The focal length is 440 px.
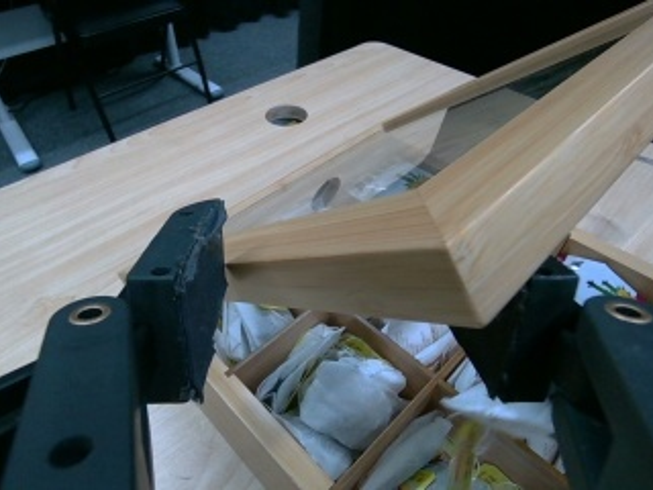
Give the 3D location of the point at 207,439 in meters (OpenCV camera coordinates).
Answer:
(-0.071, 0.115, 0.257)

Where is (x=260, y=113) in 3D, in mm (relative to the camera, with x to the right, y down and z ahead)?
(-80, -157, 524)

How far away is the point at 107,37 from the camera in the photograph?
1.418 meters

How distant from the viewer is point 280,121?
51.2cm

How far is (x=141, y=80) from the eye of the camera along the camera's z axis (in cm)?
197.0

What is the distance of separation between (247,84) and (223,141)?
1661mm

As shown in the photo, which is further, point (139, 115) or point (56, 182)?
point (139, 115)

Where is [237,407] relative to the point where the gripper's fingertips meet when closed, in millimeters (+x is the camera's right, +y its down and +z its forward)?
(-43, 70, 83)

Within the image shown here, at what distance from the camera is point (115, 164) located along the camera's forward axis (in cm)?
44.5

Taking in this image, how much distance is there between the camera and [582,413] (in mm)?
74

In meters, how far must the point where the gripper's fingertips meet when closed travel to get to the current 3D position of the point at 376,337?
0.124

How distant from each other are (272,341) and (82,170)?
334mm

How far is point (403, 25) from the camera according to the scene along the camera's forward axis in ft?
3.085

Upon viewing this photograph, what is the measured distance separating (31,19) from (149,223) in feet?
5.445

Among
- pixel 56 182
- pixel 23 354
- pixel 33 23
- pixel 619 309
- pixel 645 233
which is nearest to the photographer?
pixel 619 309

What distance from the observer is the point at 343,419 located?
0.213 m

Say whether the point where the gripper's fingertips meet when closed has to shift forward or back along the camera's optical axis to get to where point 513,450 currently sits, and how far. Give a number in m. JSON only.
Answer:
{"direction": "forward", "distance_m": 0.080}

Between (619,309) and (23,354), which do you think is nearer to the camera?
(619,309)

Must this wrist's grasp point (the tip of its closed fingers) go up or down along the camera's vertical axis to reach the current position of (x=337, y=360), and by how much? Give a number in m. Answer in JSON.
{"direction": "down", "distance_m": 0.055}

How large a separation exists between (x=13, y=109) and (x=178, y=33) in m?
0.845

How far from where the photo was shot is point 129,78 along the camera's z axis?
2.027 m

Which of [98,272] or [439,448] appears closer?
[439,448]

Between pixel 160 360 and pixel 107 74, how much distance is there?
237.5 centimetres

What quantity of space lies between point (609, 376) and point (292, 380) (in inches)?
6.52

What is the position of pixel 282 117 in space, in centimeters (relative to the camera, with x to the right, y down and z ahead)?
(-5.2, -15.0, 52.0)

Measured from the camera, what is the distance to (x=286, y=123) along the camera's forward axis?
51.0 centimetres

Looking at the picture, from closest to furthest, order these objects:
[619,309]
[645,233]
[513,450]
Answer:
[619,309], [513,450], [645,233]
